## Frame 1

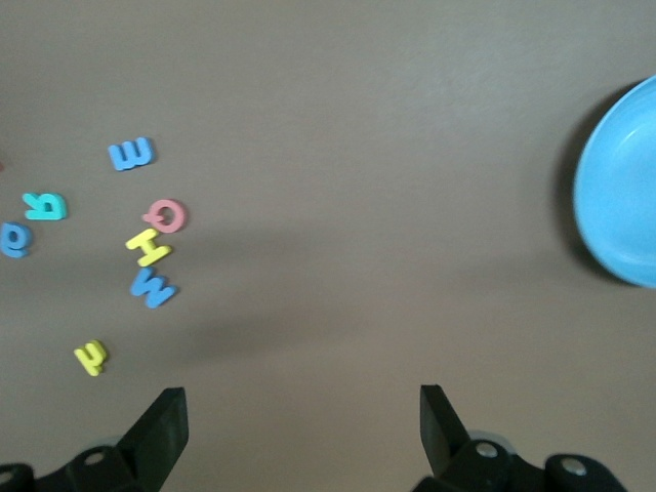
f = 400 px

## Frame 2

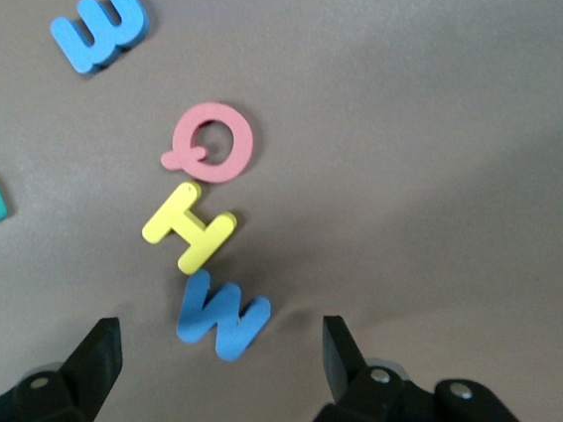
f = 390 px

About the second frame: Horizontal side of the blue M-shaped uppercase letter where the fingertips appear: right
